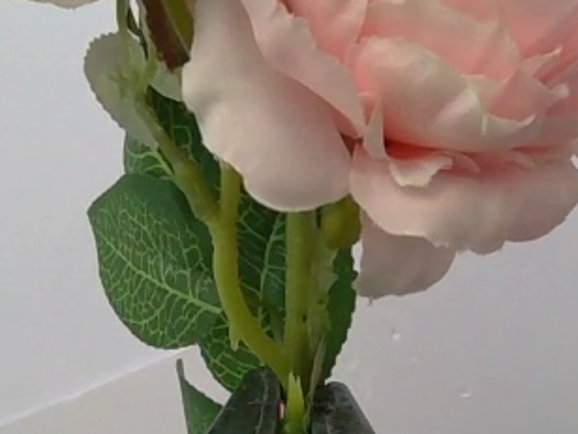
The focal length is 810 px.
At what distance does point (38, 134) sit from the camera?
2.066 ft

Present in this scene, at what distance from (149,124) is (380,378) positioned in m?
0.487

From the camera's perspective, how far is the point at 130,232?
145mm

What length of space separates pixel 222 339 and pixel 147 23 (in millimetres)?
51

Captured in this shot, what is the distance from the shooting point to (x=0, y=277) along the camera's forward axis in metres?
0.626

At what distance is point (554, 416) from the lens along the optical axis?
0.572 m

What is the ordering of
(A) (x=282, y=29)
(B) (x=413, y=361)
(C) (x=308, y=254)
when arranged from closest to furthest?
1. (A) (x=282, y=29)
2. (C) (x=308, y=254)
3. (B) (x=413, y=361)

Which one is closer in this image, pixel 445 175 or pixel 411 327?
pixel 445 175

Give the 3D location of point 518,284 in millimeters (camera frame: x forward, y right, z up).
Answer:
(580, 166, -49)

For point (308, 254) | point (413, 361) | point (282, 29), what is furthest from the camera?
point (413, 361)

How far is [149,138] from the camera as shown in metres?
0.130

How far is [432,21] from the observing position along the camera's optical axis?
96mm

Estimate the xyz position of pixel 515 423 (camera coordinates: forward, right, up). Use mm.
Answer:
(574, 165, -150)

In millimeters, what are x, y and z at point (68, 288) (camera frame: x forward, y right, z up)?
(620, -167, -55)

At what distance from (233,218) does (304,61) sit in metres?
0.038

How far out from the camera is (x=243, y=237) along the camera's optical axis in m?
0.128

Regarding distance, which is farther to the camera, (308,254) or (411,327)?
(411,327)

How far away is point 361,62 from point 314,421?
53 millimetres

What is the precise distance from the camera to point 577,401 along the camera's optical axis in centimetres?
57.1

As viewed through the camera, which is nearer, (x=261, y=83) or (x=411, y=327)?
(x=261, y=83)

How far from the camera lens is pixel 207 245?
13.4 cm

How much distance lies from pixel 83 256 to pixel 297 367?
0.521 meters

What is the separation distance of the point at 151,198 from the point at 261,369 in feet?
0.116
